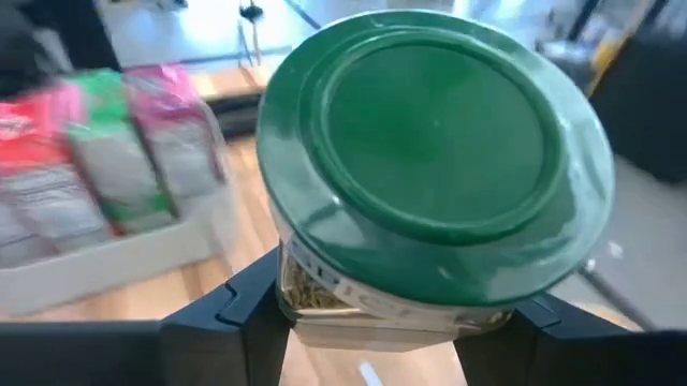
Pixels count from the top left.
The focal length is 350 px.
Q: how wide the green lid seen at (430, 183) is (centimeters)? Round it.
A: 6 centimeters
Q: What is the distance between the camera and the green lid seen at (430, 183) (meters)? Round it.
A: 0.06 meters
